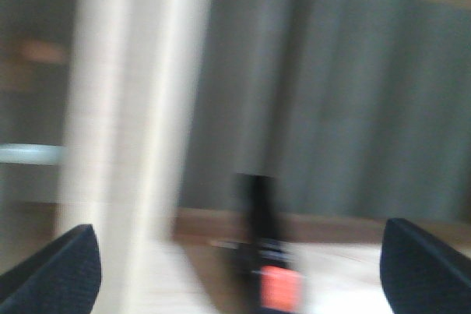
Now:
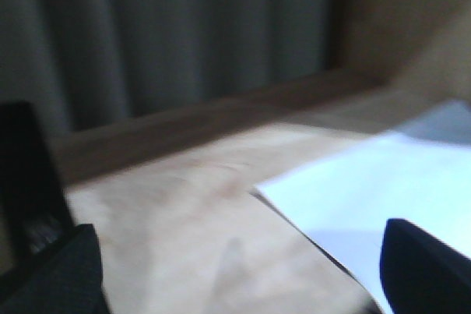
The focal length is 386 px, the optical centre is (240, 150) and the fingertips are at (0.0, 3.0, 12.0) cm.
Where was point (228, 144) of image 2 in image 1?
[367, 249]
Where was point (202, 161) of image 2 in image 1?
[346, 254]
